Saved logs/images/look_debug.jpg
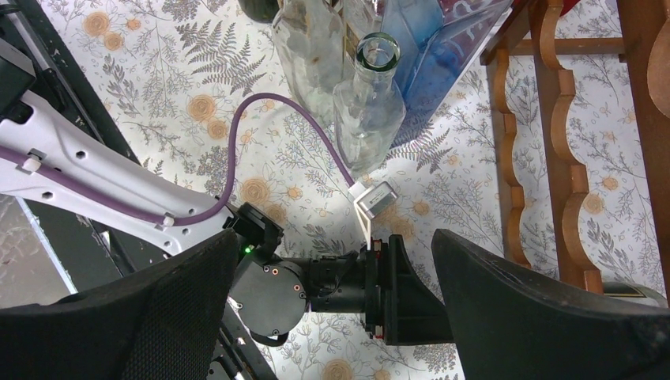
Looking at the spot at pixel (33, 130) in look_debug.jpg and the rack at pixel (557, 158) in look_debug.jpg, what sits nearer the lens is the spot at pixel (33, 130) in look_debug.jpg.
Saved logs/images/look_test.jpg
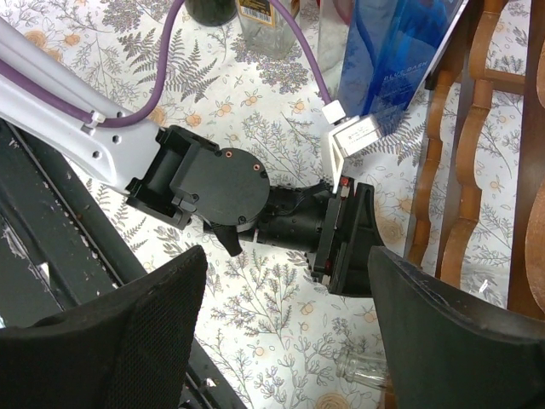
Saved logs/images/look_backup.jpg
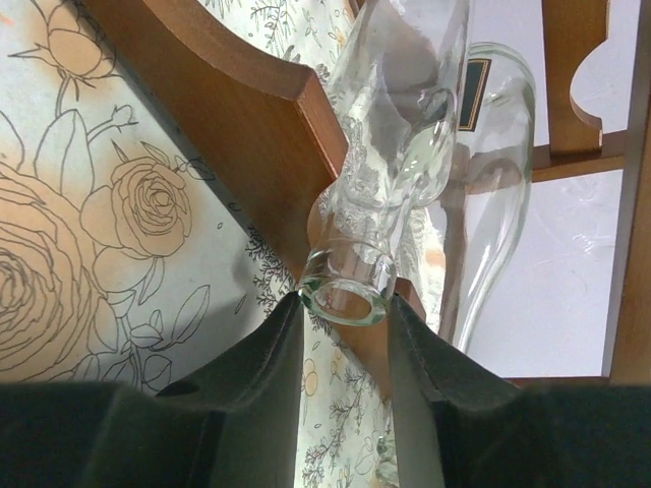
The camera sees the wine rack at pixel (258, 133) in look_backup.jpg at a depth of 11.9 centimetres.
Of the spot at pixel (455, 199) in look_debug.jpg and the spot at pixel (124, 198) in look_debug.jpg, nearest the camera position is the spot at pixel (124, 198) in look_debug.jpg.
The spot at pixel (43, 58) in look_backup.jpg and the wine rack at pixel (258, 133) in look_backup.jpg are 4.8 centimetres apart.
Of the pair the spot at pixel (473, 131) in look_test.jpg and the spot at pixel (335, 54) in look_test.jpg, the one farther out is the spot at pixel (335, 54) in look_test.jpg.
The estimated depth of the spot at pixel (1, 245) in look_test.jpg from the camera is 44.3 centimetres.
